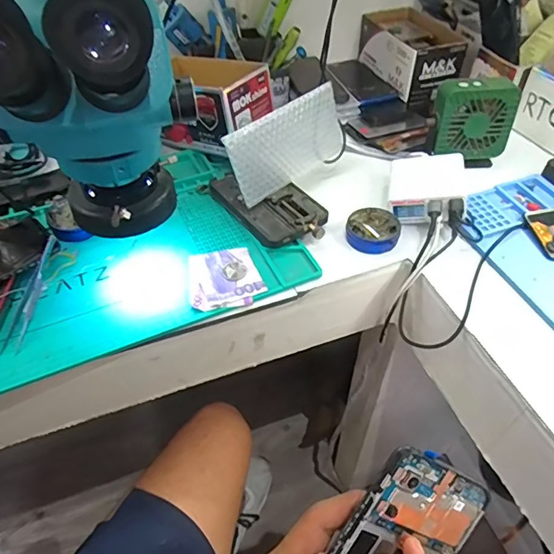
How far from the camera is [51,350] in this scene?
43.1cm

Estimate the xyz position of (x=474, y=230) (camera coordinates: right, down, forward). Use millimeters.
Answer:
(228, -54, 524)

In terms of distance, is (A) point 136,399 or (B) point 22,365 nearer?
(B) point 22,365

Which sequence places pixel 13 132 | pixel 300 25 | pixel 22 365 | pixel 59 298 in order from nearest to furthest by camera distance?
1. pixel 13 132
2. pixel 22 365
3. pixel 59 298
4. pixel 300 25

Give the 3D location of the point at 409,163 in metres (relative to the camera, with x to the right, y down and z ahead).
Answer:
(0.171, -0.146, 0.586)

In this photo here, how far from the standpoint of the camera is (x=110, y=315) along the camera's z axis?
459 mm

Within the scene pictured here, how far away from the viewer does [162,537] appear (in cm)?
48.9

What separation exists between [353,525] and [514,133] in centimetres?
64.6

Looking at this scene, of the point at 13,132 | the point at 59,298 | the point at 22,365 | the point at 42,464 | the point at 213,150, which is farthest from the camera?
the point at 42,464

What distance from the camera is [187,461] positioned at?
56.4 centimetres

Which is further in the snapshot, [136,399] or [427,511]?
[136,399]

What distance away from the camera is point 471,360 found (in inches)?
17.98

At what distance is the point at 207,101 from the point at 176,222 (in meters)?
0.163

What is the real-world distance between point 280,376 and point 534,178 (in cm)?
84.2

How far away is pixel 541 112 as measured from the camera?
0.659 metres

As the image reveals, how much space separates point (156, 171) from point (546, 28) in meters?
0.679

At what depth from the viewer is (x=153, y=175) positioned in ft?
1.361

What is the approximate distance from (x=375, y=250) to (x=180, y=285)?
224 mm

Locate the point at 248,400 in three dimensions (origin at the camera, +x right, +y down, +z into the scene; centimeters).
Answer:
(-7.8, 34.1, 125.3)

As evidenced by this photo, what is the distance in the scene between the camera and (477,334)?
444mm

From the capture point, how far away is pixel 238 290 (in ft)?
1.560

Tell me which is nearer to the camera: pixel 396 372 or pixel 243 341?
pixel 243 341

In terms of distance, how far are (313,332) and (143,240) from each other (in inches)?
9.00
